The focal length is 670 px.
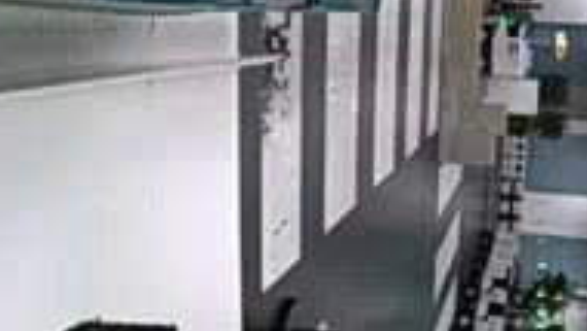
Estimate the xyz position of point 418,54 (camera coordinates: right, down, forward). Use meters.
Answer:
(0.995, -0.884, 5.222)

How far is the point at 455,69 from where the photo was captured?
6676mm

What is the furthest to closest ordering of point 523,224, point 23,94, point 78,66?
point 523,224 → point 78,66 → point 23,94

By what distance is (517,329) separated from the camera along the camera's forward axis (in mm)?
9937

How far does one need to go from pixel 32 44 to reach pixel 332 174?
3.002 m

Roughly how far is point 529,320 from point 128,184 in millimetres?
10426

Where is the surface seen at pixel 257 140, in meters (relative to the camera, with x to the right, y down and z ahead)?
(-0.119, -0.093, 2.544)

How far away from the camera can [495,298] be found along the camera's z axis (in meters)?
9.724

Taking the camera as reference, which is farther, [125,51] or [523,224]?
[523,224]

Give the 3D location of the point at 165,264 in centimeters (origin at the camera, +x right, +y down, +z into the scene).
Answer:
(-9.7, 7.7, 56.0)

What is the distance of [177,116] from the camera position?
21.93 inches

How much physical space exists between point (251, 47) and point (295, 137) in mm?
587

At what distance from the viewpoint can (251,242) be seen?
8.445ft

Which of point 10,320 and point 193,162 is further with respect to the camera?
point 193,162

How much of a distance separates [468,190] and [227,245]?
9.224 metres

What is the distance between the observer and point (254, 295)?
2638mm

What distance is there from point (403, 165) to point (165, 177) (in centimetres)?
462.0

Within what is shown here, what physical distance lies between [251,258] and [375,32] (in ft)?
6.200

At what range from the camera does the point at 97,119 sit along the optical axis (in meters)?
0.465

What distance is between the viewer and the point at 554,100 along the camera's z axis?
12.039 metres

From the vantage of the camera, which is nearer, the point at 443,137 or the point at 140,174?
the point at 140,174

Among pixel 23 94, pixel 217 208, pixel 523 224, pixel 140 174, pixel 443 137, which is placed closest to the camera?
pixel 23 94

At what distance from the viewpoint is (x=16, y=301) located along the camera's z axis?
0.419m
